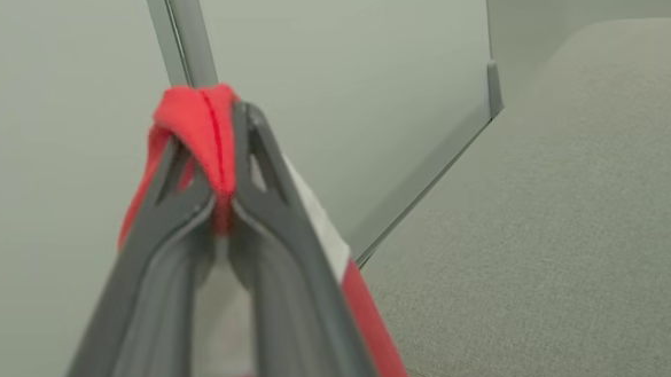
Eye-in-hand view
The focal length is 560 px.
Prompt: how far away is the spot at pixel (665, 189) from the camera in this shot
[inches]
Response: Roughly 30.4 inches from the viewpoint.

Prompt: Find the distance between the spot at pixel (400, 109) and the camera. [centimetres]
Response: That's 123.8 centimetres.

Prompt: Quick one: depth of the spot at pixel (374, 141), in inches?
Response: Its depth is about 46.3 inches.

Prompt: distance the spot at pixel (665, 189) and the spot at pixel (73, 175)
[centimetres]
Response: Approximately 71.1 centimetres.

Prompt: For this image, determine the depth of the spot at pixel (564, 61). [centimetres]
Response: Somewhere near 115.1 centimetres.

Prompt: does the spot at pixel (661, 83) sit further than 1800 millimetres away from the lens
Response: no

